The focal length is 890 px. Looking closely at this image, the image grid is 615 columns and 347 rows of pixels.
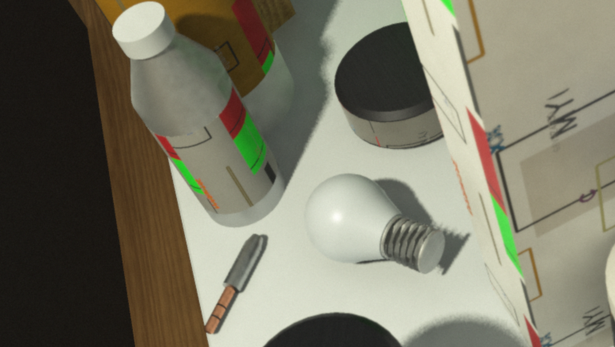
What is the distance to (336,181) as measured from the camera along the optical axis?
0.50 metres

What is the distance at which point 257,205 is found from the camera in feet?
1.81

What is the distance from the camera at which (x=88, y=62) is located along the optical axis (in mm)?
1793

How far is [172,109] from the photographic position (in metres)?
0.48

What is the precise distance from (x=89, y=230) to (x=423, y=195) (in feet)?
3.08

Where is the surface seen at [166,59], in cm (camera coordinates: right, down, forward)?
(-7.5, -6.0, 47.2)

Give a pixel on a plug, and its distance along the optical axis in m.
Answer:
(235, 279), 0.526 m

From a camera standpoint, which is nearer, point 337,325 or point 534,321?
point 337,325

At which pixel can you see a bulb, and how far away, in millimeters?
(367, 226), 481 millimeters

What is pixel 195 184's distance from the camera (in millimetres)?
534

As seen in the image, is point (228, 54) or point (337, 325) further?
point (228, 54)

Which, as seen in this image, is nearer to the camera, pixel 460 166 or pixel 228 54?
pixel 460 166

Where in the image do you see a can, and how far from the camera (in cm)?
(387,90), 54.6 cm

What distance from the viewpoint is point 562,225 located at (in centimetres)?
35.1

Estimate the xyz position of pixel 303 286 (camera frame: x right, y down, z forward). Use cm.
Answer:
(-0.2, 6.6, 52.0)

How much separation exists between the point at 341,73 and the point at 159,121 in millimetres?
135

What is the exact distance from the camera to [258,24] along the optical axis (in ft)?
1.86

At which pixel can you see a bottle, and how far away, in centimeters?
[198, 118], 48.9 centimeters

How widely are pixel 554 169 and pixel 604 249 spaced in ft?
0.23

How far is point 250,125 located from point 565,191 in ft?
0.77

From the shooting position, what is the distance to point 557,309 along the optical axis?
0.40 meters
